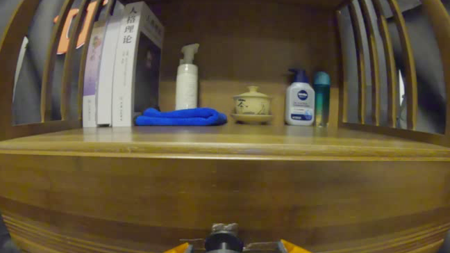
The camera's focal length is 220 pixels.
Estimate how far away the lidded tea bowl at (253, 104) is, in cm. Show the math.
Real span ≈ 6.8 cm
Opposite edges: (234, 105), (270, 105)
Apparent span = 270 − 234 = 36 px
Depth = focal length × real span ÷ apparent span = 220 × 6.8 ÷ 36 = 41.6 cm
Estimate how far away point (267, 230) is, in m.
0.14
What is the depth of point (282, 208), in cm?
14.0
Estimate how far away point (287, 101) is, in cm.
45.3
